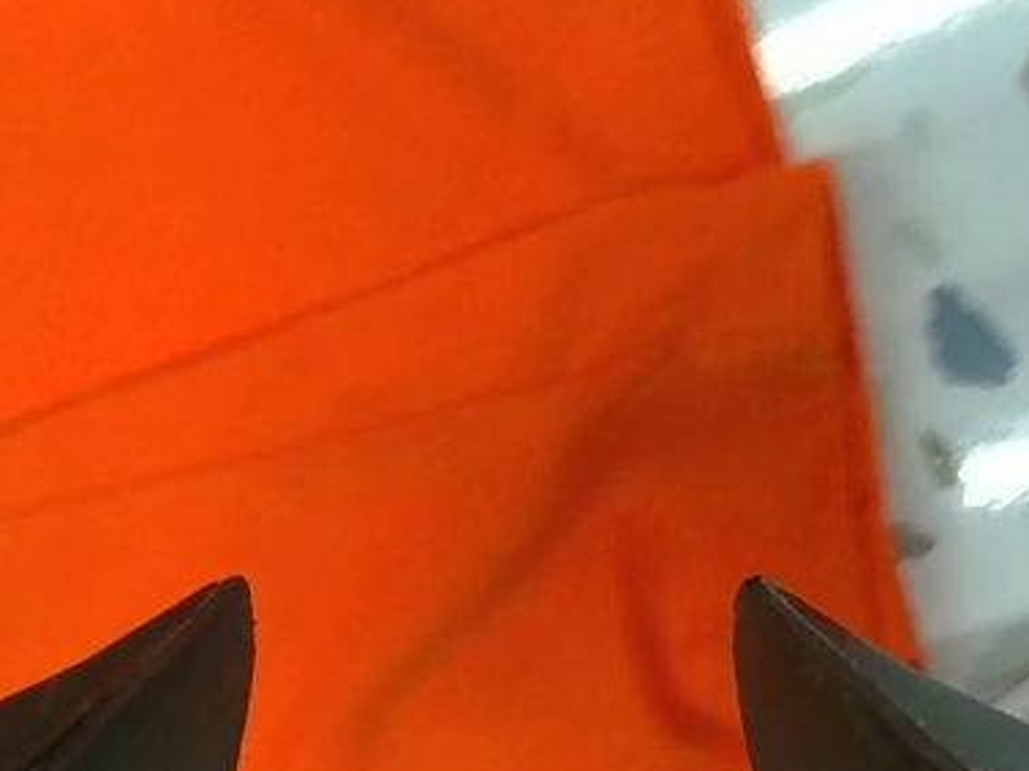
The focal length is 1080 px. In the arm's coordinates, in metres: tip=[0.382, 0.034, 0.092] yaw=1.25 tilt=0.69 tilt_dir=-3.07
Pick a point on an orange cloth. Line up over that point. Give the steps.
Orange cloth: pixel (142, 205)
Where the gripper would land: (611, 476)
Gap right in the image ≈ -0.107 m
Gap up in the image ≈ 0.055 m
Image right, in the arm's axes = (cos(yaw), sin(yaw)) = (cos(1.25), sin(1.25)) = (0.315, 0.949)
Image up, in the arm's axes = (-sin(yaw), cos(yaw)) = (-0.949, 0.315)
Move = gap right × image right + gap up × image up = -0.107 × (0.315, 0.949) + 0.055 × (-0.949, 0.315) = (-0.086, -0.084) m
Goal = tip + move = (0.382, 0.034) + (-0.086, -0.084) = (0.296, -0.050) m
Distance to move = √((-0.086)² + (-0.084)²) = 0.120 m
Lined up to begin with (within 0.02 m)? 0.120 ≥ 0.02, so no
